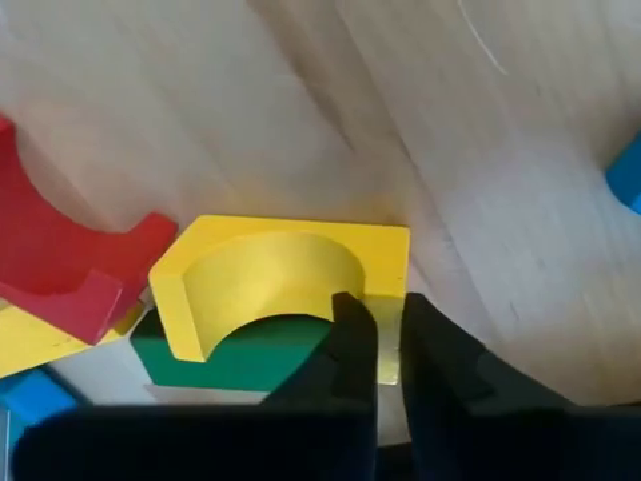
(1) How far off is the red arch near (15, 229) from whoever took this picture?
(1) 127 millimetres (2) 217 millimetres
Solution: 1
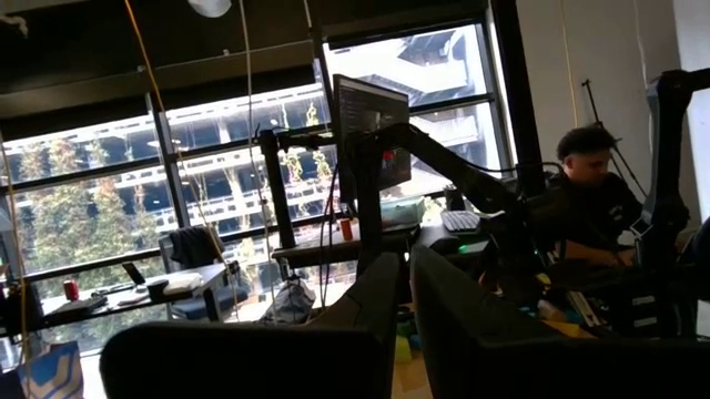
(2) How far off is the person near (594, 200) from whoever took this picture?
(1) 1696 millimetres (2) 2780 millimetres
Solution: 1
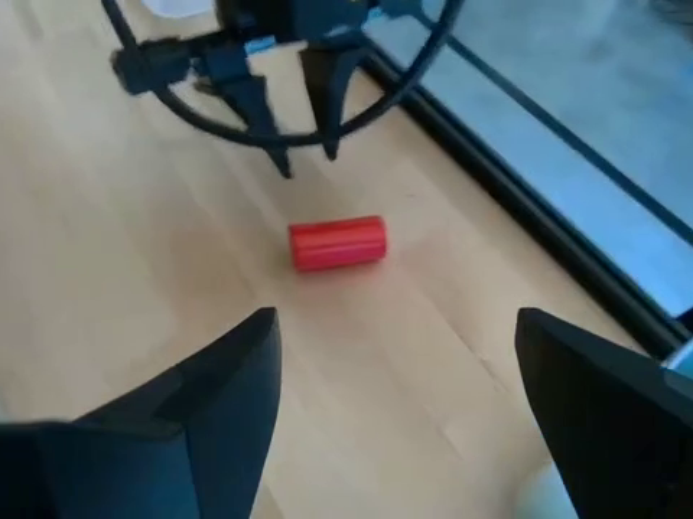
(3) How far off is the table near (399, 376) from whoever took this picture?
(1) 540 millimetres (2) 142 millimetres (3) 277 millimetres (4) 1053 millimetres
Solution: 3
